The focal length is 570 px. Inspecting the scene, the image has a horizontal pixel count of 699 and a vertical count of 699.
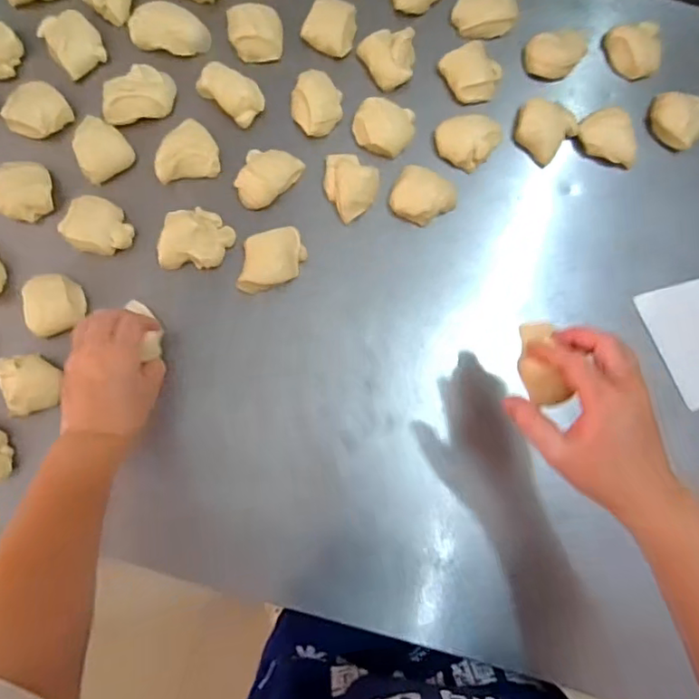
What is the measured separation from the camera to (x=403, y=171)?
617 millimetres

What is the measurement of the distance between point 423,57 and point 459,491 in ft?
1.601

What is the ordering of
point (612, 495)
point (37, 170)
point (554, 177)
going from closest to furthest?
point (612, 495) < point (37, 170) < point (554, 177)

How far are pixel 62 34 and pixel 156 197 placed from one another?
0.655 feet

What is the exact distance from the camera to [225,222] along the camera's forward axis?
62.0cm

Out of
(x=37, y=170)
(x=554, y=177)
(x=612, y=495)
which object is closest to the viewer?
(x=612, y=495)

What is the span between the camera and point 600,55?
681 mm

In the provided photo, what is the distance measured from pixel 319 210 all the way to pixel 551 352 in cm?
30.2

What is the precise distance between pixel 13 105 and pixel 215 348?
336 millimetres

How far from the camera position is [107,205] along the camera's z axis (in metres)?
0.594

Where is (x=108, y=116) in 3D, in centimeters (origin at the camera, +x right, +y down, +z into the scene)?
(-26.2, -25.4, 61.1)

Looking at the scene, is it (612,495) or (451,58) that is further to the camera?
(451,58)

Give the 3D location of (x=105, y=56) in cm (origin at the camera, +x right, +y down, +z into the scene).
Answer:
(-27.5, -33.0, 63.0)

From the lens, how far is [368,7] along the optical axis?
26.05 inches

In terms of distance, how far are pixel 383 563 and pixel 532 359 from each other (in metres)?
0.269

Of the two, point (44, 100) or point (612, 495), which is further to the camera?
point (44, 100)

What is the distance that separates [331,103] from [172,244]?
0.767ft

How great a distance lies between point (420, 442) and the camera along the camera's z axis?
1.980 ft

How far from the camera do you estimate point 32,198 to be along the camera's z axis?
0.588 metres

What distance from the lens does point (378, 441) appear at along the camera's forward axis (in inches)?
23.50

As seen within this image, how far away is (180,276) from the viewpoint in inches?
23.94

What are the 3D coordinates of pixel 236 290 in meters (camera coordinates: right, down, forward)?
(-0.120, -0.063, 0.606)

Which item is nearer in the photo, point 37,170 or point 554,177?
point 37,170
